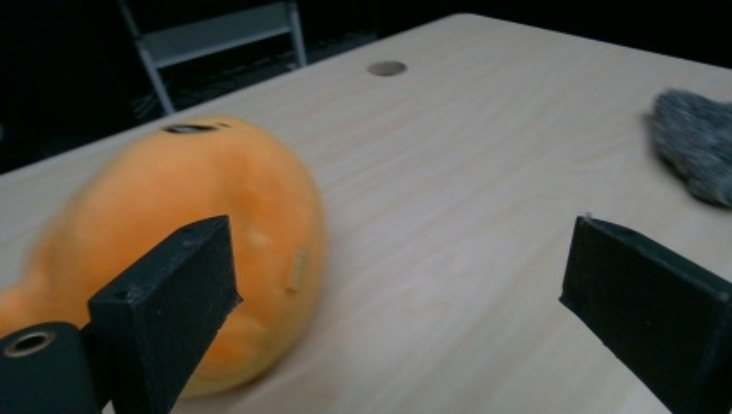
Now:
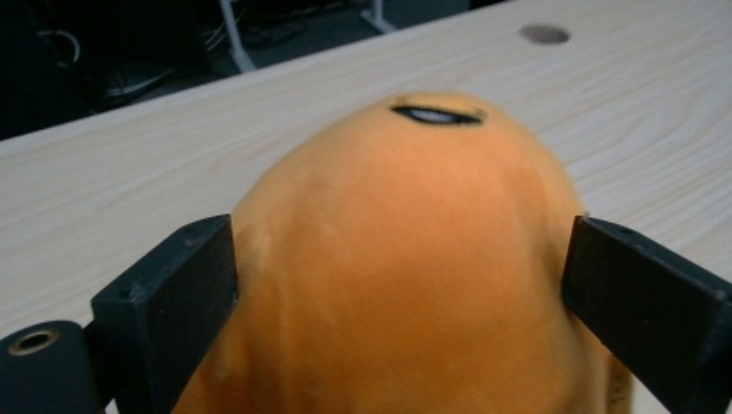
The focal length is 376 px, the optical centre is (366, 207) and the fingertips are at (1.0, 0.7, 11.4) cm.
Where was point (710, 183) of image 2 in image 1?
[481, 162]
